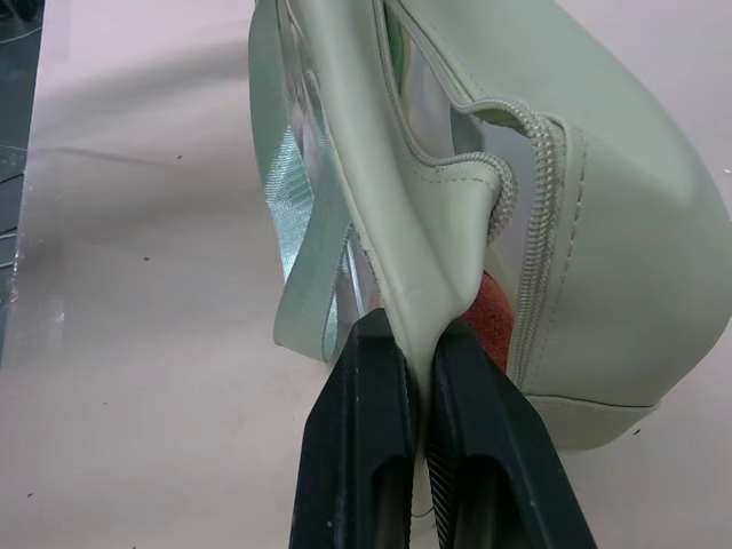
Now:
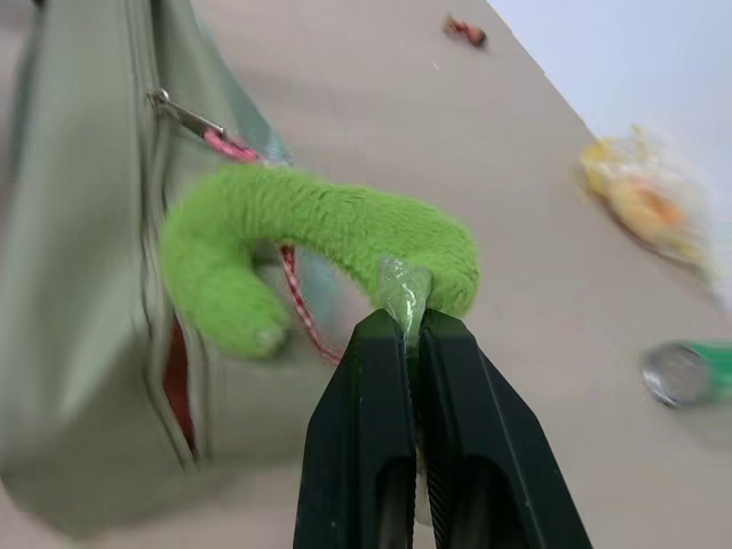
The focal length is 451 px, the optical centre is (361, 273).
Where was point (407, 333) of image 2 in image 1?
moved
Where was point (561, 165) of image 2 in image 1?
out of view
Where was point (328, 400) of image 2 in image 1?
on the gripper
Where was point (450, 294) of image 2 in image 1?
moved
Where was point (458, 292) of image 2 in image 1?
moved
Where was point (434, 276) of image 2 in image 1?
moved
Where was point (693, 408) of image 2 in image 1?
out of view
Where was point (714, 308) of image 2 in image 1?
out of view
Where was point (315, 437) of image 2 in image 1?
on the gripper
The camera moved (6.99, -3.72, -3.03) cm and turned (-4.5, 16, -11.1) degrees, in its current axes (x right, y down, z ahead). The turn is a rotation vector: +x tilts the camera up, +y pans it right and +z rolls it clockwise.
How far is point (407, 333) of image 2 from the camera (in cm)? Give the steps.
Match in image 1: it moved, so can't triangulate
Depth ~ 8.3 cm
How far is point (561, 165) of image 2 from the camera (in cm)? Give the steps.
Match in image 1: out of view, so can't triangulate
Depth ~ 52.6 cm
